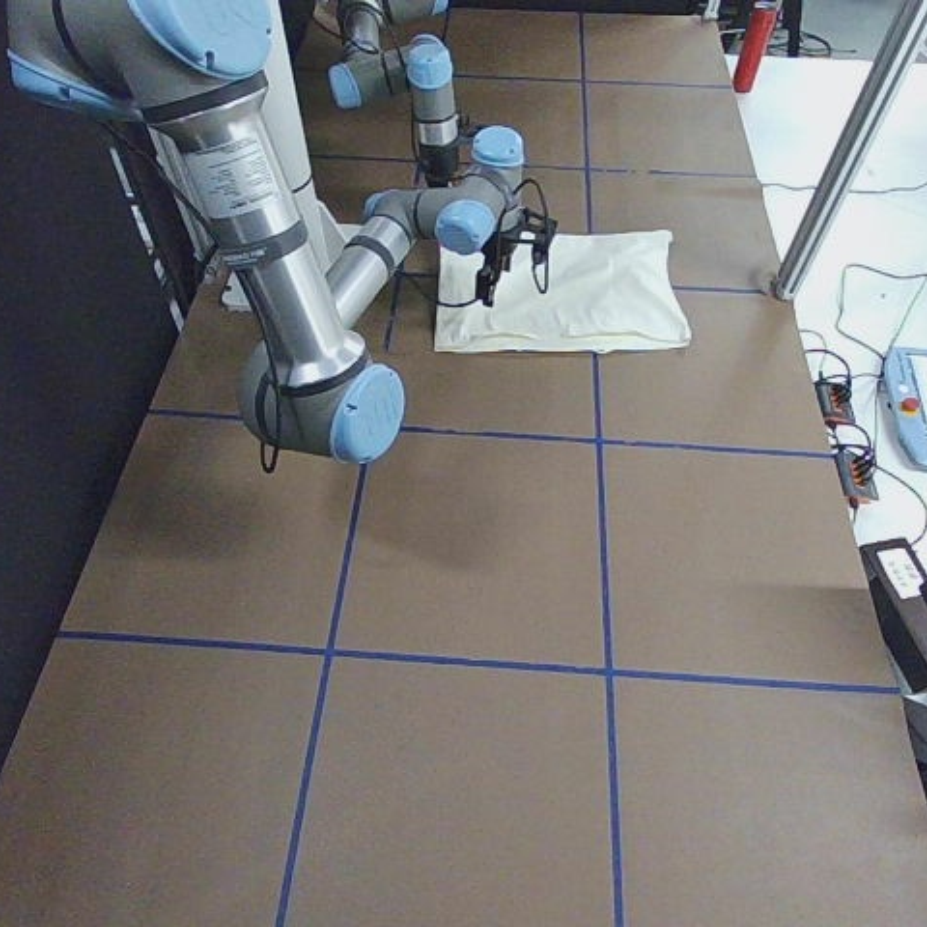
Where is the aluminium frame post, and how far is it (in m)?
(910, 29), 1.016 m
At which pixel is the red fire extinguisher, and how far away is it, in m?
(759, 29), 1.957 m
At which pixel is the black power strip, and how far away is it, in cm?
(856, 466), 128.3 cm
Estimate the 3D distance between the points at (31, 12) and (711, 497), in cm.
105.8
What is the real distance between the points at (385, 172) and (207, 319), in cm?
58.3
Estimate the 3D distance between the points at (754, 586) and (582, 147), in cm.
116.4
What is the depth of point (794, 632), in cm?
103.6
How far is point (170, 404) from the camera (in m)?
1.272
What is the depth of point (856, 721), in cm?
96.4
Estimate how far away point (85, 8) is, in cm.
58.1
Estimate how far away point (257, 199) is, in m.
0.670
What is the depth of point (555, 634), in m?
1.035
